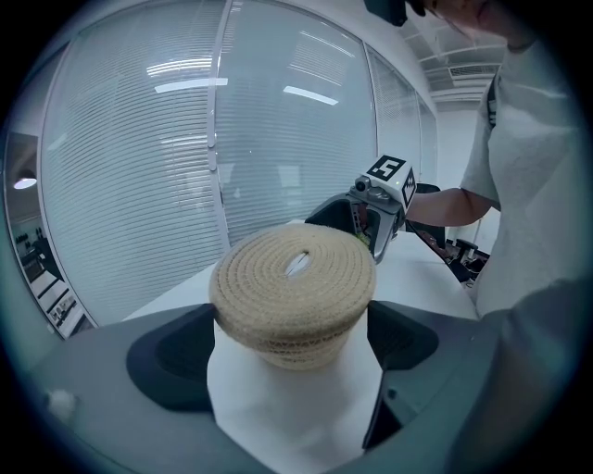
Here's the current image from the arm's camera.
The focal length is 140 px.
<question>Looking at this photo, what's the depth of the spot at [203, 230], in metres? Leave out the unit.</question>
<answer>0.558</answer>
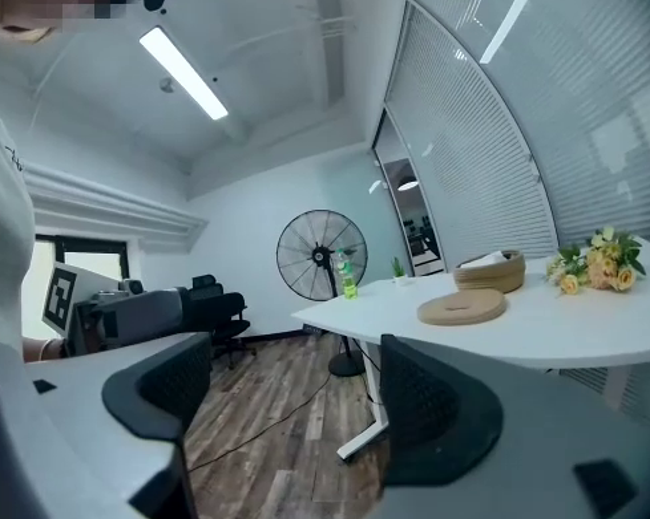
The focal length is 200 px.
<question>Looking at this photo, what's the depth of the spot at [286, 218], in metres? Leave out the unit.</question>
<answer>2.677</answer>
